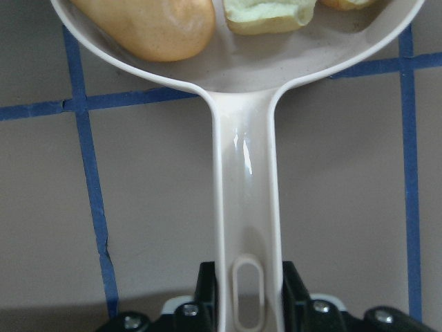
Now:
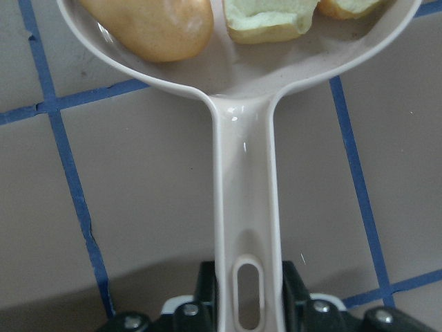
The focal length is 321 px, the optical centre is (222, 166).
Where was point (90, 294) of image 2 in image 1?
[98, 311]
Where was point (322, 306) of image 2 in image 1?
on the gripper
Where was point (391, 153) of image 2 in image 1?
out of view
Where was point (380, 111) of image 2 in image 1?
out of view
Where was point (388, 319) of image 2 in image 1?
on the gripper
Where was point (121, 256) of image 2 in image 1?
[135, 277]
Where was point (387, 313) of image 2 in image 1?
on the gripper
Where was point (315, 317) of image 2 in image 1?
on the gripper
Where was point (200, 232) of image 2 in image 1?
hidden
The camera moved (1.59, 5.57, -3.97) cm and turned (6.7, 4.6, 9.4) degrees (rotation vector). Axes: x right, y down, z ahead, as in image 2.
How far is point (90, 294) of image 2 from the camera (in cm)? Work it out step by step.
Same point in image 1: (98, 311)
Lens distortion: small
Corrected for the turn = (98, 311) rotated by (-6.7, -4.6, -9.4) degrees = (89, 388)
Shift in y = 388 - 294 = 94 px
Pixels from centre = 388 - 166 = 222 px
Depth = (focal length × move down - pixels from centre × move ahead) / shift = (321 × 5.57 - 222 × (-3.97)) / 94 = (1787.97 - (-881.34)) / 94 = 2669.31 / 94 = 28.4 cm
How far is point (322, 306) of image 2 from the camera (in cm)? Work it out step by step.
Same point in image 1: it moves with the camera, so can't triangulate
Depth by eye ≈ 11.1 cm
